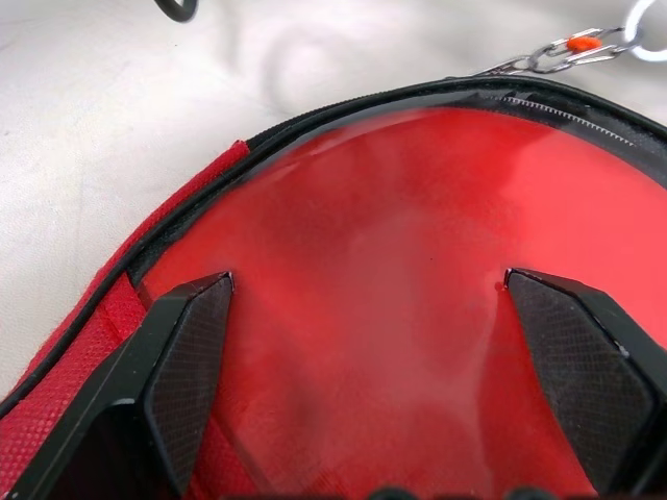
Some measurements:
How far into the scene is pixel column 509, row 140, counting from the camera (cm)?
approx. 12.3 centimetres
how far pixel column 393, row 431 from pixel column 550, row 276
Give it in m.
approx. 0.048 metres
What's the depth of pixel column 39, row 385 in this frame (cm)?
approx. 8.9 centimetres
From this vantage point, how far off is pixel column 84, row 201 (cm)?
approx. 13.4 centimetres
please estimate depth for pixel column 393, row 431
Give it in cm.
approx. 8.9 centimetres
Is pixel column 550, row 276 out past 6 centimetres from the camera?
yes
